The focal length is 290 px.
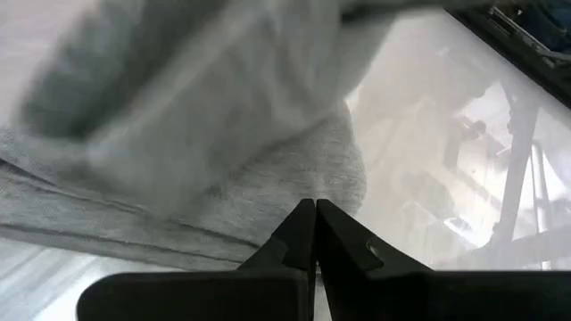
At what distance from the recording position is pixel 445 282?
34 mm

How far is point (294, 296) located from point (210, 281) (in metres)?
0.010

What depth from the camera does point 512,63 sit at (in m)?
0.354

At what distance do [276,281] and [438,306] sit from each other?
2.1 centimetres

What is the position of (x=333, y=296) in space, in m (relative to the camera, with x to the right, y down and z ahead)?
(0.013, 0.037, 0.080)

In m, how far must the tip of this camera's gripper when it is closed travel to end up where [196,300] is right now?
0.077

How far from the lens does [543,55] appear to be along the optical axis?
1.155ft

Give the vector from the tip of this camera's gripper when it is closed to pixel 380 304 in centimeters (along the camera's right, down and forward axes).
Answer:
(0.6, 0.5, -6.1)

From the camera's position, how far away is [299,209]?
3.71 inches

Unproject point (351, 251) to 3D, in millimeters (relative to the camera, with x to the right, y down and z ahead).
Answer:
(14, 20, 66)

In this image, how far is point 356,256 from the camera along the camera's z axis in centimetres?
6.3

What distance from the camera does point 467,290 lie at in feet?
0.114

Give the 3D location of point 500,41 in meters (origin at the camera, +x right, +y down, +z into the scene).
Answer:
(0.263, -0.150, 0.352)

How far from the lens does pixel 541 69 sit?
13.65 inches

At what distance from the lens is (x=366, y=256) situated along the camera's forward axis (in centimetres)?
6.3

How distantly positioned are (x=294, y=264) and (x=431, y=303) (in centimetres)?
3.0

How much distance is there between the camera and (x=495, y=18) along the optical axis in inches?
14.29

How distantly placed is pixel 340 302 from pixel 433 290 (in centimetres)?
4.3

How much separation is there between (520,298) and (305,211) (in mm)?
61
